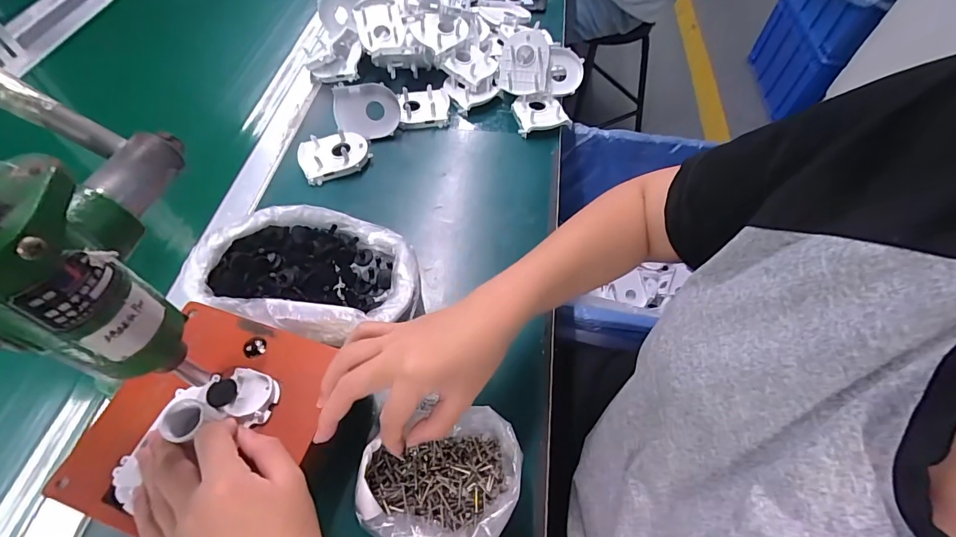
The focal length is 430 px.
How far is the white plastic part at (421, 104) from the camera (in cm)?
58.8
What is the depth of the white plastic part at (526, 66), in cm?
58.9
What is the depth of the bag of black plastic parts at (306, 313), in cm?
42.3
